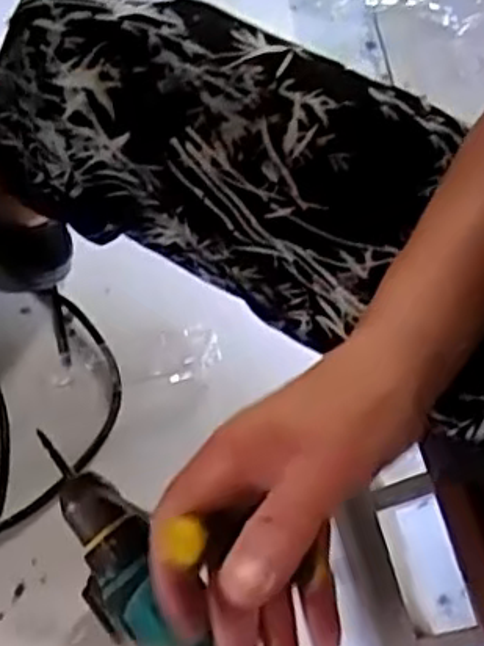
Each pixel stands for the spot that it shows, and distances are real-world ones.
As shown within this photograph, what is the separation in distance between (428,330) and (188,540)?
0.13 m

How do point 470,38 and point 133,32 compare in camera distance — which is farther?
point 470,38

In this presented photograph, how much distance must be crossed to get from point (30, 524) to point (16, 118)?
425mm

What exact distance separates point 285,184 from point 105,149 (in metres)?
0.11

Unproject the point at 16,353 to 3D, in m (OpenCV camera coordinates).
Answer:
(-0.234, 0.030, 0.912)

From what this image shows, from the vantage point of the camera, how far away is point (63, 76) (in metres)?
0.46

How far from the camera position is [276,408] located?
1.189 ft

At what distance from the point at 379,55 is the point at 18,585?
743 mm

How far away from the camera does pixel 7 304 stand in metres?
0.93

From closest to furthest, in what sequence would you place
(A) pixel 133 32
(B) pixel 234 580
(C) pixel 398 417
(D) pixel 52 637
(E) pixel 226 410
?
(B) pixel 234 580
(C) pixel 398 417
(A) pixel 133 32
(D) pixel 52 637
(E) pixel 226 410

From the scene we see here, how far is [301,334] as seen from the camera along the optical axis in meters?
0.56

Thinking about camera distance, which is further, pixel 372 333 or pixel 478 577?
pixel 478 577

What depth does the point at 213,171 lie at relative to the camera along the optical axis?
46.8 cm

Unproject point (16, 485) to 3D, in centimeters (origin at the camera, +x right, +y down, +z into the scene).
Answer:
(-21.9, 15.4, 86.9)

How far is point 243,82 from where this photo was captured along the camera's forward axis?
459 mm

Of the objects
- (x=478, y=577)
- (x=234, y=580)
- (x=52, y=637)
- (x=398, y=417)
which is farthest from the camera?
(x=52, y=637)

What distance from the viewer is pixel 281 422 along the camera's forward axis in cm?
35.5

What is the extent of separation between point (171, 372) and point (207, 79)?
0.48 m

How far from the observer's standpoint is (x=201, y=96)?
0.46m

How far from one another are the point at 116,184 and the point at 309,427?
0.23 m

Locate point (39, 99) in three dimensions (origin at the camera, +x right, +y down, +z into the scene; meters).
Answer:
(-0.116, -0.127, 0.484)

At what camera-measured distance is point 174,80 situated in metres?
0.46

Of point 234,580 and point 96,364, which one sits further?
point 96,364
